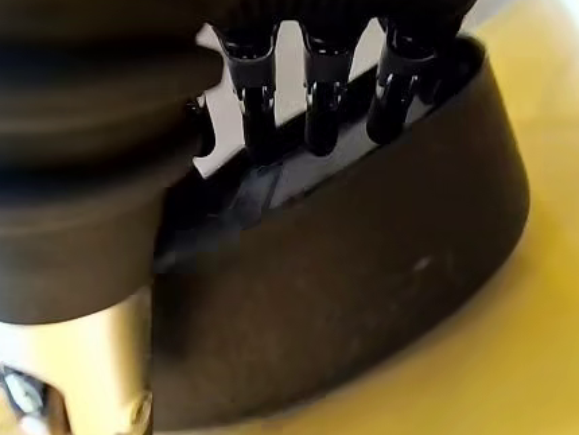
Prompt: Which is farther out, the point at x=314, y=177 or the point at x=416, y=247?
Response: From the camera's viewpoint, the farther of the point at x=314, y=177 and the point at x=416, y=247 is the point at x=314, y=177.

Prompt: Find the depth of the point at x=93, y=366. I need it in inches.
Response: The estimated depth of the point at x=93, y=366 from the camera is 2.9 inches.

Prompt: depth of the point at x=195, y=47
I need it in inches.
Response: Seen from the camera, the point at x=195, y=47 lies at a depth of 2.3 inches.

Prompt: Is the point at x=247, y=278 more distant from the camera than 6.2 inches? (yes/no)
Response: no

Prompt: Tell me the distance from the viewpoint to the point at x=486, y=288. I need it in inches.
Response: In this image, the depth of the point at x=486, y=288 is roughly 4.3 inches.

